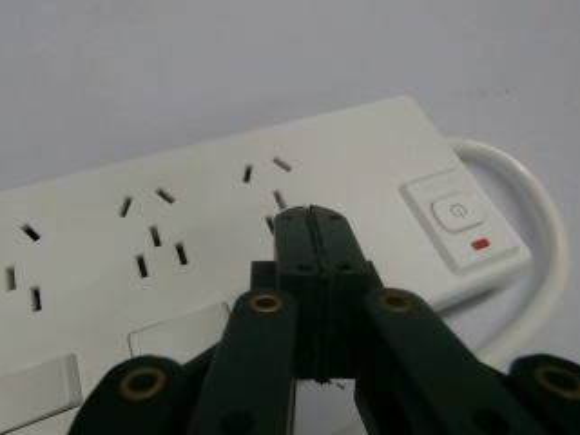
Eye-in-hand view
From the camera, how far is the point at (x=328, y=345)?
~8.0 centimeters.

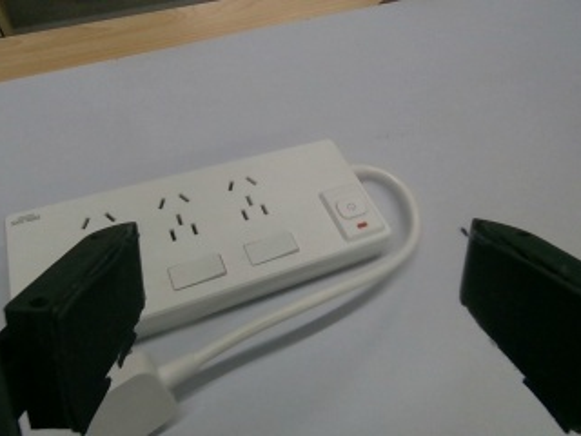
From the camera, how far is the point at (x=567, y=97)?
~40.3 centimeters.

